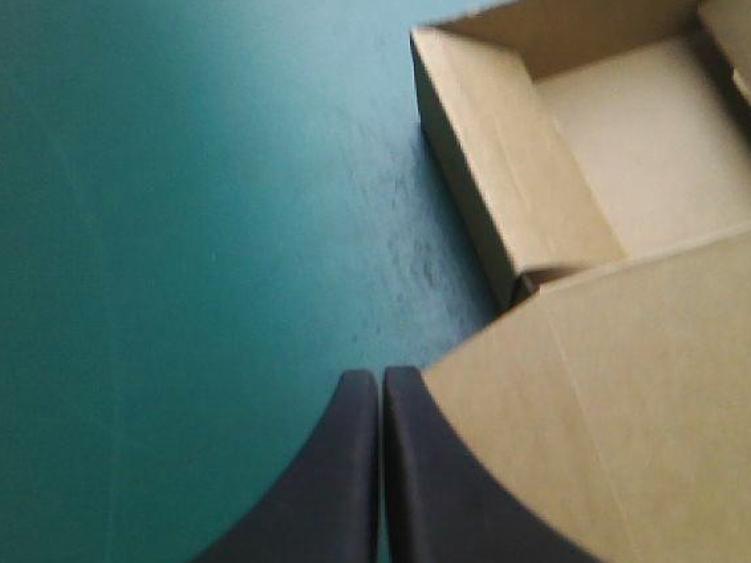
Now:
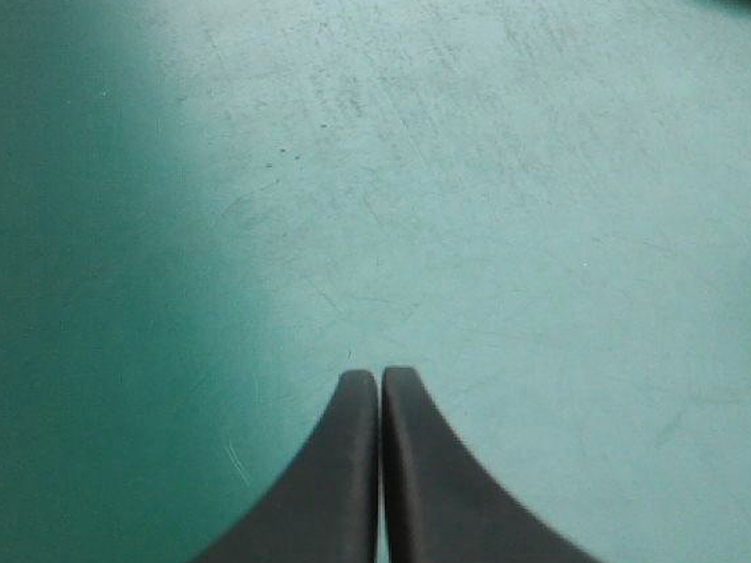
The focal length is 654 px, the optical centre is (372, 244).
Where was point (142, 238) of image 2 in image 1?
[250, 429]
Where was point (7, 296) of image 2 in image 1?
[152, 482]
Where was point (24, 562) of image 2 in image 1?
out of view
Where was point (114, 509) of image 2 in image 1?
out of view
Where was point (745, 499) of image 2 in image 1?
out of view
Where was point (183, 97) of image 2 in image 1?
[274, 279]
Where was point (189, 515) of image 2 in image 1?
out of view
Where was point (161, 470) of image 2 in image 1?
out of view
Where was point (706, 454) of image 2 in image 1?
out of view
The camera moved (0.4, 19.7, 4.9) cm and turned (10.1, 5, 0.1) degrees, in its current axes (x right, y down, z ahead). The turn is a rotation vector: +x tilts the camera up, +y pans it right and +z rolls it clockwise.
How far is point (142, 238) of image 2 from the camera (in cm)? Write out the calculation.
Match in image 1: (250, 429)
Lens distortion: small
With the camera's turn undone = (250, 429) rotated by (-10.1, -5, -0.1) degrees = (179, 568)
Disparity in y = 568 - 238 = 330 px
Pixels from centre = 568 - 244 = 324 px
Depth = (focal length * move down - pixels from centre * move ahead) / disparity = (654 * 19.7 - 324 * 4.9) / 330 = (12883.8 - 1587.6) / 330 = 11296.2 / 330 = 34.2 cm
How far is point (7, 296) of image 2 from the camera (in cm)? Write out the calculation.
Match in image 1: (152, 482)
Lens distortion: small
With the camera's turn undone = (152, 482) rotated by (-10.1, -5, -0.1) degrees = (64, 636)
Disparity in y = 636 - 296 = 340 px
Pixels from centre = 636 - 244 = 392 px
Depth = (focal length * move down - pixels from centre * move ahead) / disparity = (654 * 19.7 - 392 * 4.9) / 340 = (12883.8 - 1920.8) / 340 = 10963 / 340 = 32.2 cm
